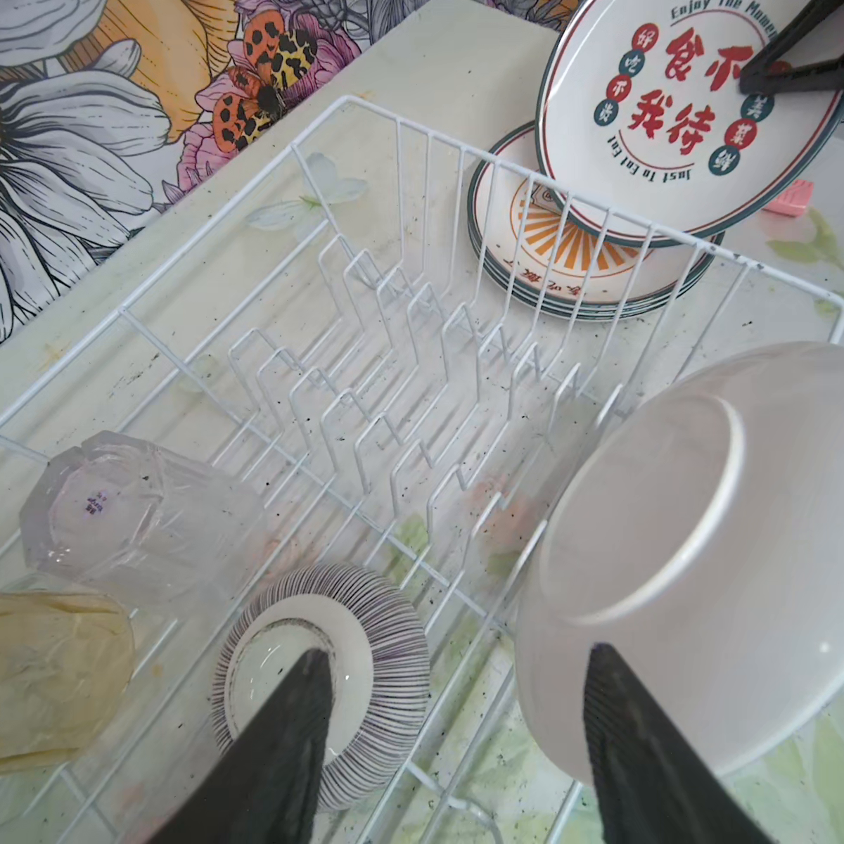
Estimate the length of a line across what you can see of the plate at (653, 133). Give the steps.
True size ~ 20.0 cm
Edge pixels: (536, 118), (839, 118)
Apparent size = 839 - 536 = 303 px
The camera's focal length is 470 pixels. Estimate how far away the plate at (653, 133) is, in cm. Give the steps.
Distance from the camera = focal length * true size / apparent size = 470 * 20.0 / 303 = 31.0 cm
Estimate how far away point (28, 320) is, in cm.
44.1
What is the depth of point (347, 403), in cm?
35.9
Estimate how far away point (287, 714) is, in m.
0.07
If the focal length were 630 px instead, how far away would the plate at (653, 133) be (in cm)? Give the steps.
Distance from the camera = focal length * true size / apparent size = 630 * 20.0 / 303 = 41.6 cm
